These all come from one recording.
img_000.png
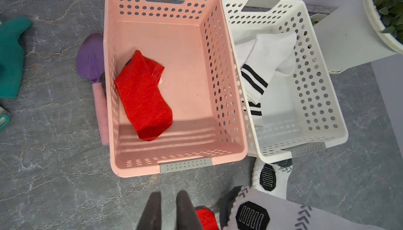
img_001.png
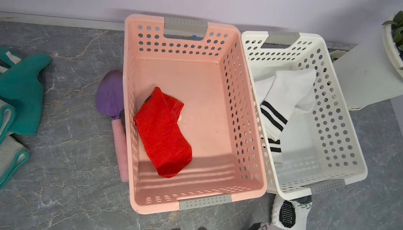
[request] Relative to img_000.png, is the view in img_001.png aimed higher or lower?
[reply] Higher.
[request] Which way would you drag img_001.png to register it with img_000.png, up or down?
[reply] Up.
